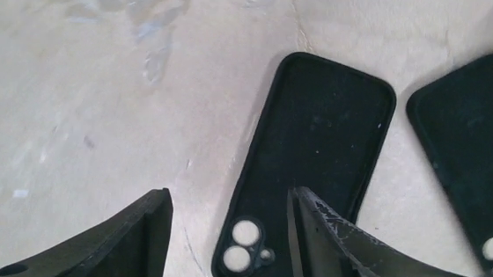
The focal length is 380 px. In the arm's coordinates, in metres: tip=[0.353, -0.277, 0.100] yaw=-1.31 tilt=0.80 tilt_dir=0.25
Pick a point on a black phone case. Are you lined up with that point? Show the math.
Black phone case: at (326, 115)
Going straight down, the gripper lands at: (235, 167)
Offset right in the image ≈ 0.055 m
Offset up in the image ≈ 0.033 m
Image right, in the arm's axes = (cos(yaw), sin(yaw)) = (cos(-1.31), sin(-1.31)) = (0.258, -0.966)
Image up, in the arm's axes = (-sin(yaw), cos(yaw)) = (0.966, 0.258)
Move = offset right * image right + offset up * image up = 0.055 * (0.258, -0.966) + 0.033 * (0.966, 0.258) = (0.046, -0.045) m
Goal = tip + move = (0.353, -0.277) + (0.046, -0.045) = (0.399, -0.322) m
Length of the move = sqrt(0.046^2 + (-0.045)^2) = 0.064 m
Lined up (within 0.02 m)? 0.064 >= 0.02, so no
